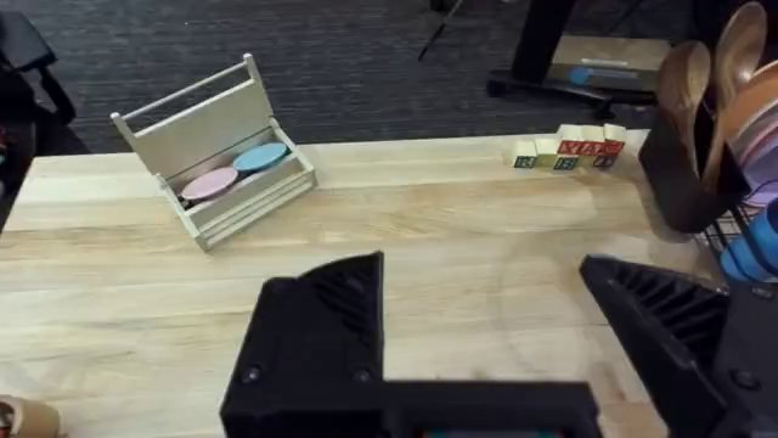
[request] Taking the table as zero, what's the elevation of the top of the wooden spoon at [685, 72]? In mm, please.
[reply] ~215 mm
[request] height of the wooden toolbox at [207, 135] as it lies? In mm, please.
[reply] ~112 mm
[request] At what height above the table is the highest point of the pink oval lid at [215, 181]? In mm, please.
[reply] ~50 mm
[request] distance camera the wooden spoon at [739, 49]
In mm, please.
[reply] ~517 mm
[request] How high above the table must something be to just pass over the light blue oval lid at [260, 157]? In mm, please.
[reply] ~50 mm
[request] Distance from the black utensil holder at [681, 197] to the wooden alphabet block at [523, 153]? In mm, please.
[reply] ~208 mm
